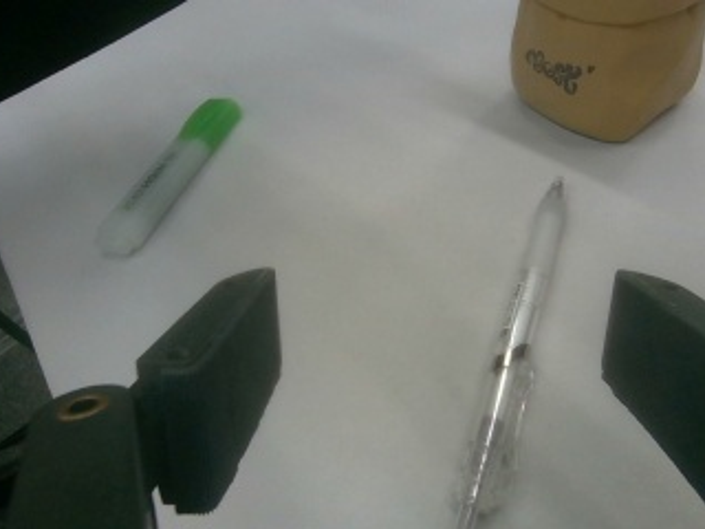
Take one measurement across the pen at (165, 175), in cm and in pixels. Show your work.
True size ≈ 2.1 cm
Opposite edges: (154, 165), (181, 188)
Apparent size = √((181 − 154)² + (188 − 165)²) = 35 px
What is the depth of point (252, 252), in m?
0.23
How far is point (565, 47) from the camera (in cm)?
20.1
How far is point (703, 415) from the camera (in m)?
0.07
